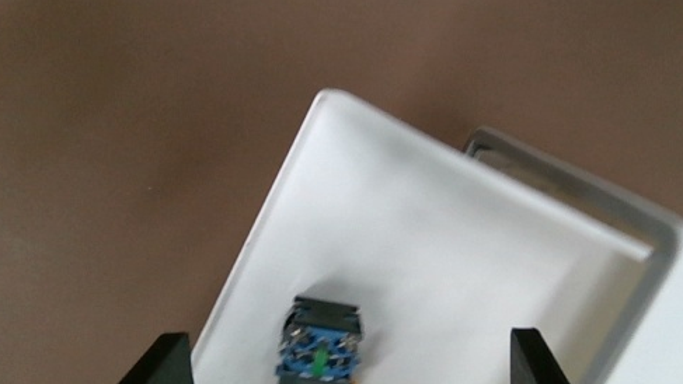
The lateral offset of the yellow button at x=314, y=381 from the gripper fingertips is 2 centimetres to the left.
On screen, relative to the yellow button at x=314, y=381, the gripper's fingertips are higher.
